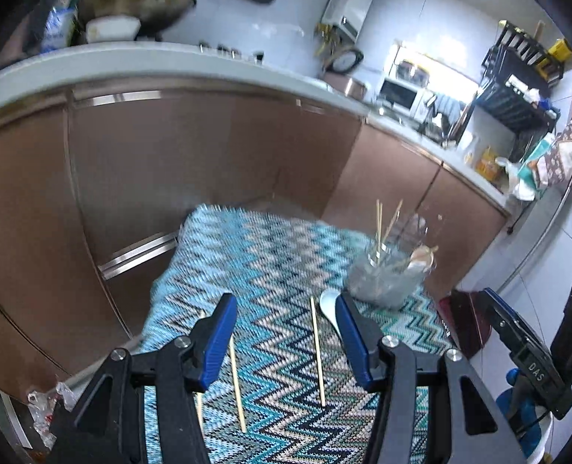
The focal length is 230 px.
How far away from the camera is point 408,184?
3.295 ft

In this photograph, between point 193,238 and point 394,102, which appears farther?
point 394,102

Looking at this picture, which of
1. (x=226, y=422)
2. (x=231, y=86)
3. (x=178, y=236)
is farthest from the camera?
(x=178, y=236)

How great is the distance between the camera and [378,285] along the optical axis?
394 mm

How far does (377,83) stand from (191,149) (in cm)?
154.9

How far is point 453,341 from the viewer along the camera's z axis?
620 millimetres

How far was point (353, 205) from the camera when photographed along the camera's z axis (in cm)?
122.8

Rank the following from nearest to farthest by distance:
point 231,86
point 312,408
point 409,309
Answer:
1. point 312,408
2. point 231,86
3. point 409,309

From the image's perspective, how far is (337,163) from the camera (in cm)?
107.0

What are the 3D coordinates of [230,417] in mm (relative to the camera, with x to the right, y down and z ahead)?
(-68, 224, 203)

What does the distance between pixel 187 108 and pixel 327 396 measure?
0.505 m

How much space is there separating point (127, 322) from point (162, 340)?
0.352 m

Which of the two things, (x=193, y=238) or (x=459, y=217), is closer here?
(x=193, y=238)

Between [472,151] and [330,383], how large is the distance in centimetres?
157.5

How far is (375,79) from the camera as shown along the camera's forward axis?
1304 millimetres

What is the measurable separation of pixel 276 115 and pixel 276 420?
0.619 m

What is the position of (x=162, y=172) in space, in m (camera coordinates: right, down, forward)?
(-0.228, -0.112, 0.369)

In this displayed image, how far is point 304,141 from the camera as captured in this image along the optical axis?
0.714 m

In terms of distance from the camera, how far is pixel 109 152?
25.6cm

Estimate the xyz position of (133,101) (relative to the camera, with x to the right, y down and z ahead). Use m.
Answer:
(-0.223, -0.194, 0.239)

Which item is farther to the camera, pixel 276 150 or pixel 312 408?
pixel 276 150

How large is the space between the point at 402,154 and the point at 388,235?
2.579 feet

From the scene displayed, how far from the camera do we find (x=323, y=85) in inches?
31.14
